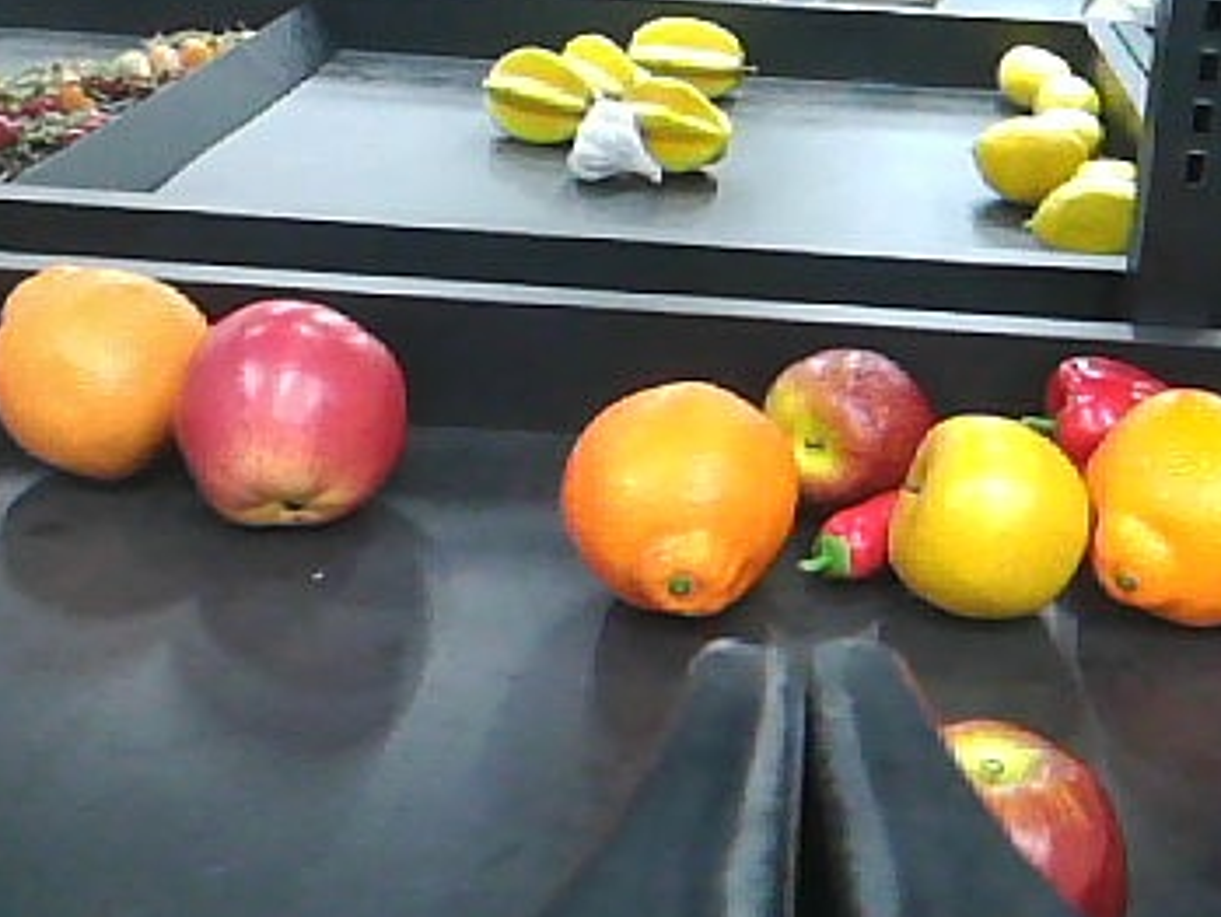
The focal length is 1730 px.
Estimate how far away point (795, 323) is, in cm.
85.0
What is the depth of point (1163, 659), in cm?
69.6
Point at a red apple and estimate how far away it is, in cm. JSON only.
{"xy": [295, 397], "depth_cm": 72.4}
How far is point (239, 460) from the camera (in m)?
0.725
